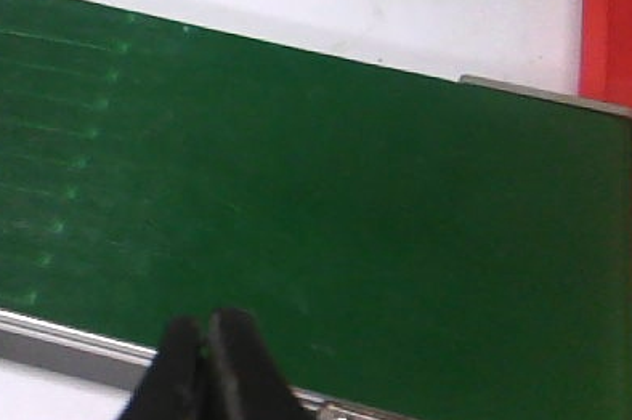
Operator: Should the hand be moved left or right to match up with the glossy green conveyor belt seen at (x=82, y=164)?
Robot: Looks like left.
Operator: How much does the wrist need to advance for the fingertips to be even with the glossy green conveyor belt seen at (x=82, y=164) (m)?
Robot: Roughly 0.201 m.
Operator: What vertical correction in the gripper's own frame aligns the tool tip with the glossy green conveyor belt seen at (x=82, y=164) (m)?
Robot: The gripper should go 0.043 m down.
